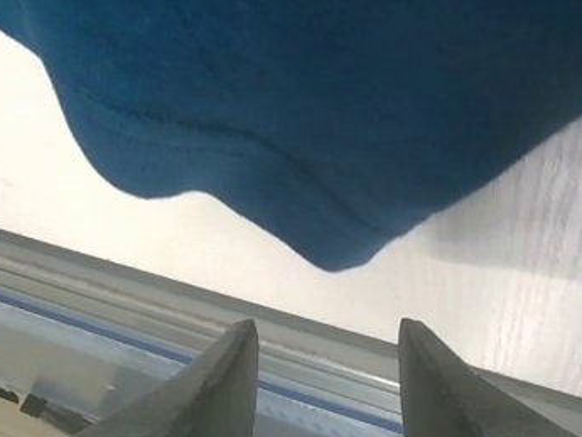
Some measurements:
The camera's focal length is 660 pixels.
### How far forward, along the gripper's axis, is the navy cloth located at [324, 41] from the tips of the jaws (m)? Roughly is fine.
0.01

